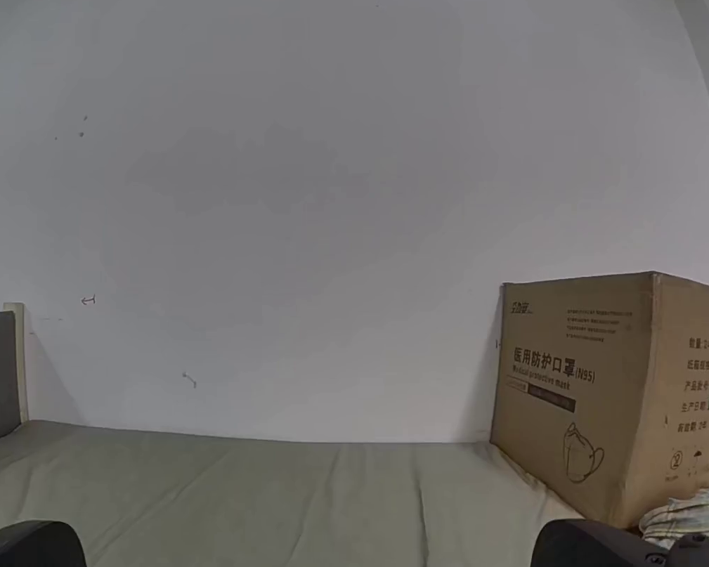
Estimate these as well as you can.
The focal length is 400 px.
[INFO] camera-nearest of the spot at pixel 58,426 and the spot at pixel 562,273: spot at pixel 58,426
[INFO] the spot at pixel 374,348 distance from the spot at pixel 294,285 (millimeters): 286
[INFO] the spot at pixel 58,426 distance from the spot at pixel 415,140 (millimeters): 1384
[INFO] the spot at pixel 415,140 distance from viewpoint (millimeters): 1175
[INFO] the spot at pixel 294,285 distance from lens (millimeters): 1098
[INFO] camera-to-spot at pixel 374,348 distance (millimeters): 1120
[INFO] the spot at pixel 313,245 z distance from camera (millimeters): 1113
